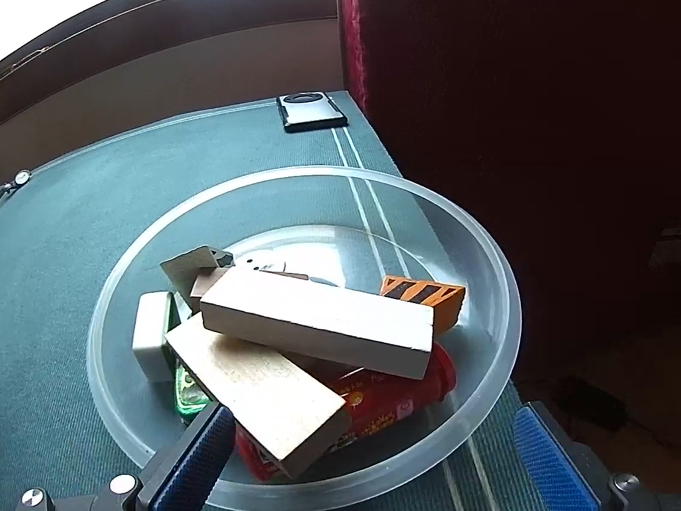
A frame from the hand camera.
- Before I do anything, I need to know how wide the pale wooden block located at (x=318, y=321) is.
1: 1.8cm
2: 2.8cm
- 2
- What's the 3D distance the pale wooden block located at (x=318, y=321) to the red can located at (x=404, y=400)?
1: 4.7cm
2: 1.5cm
3: 2.7cm
4: 0.9cm
- 1
- Camera-to-brown block located at (x=253, y=388) range?
1: 12.4cm
2: 38.0cm
3: 18.1cm
4: 26.2cm
- 1
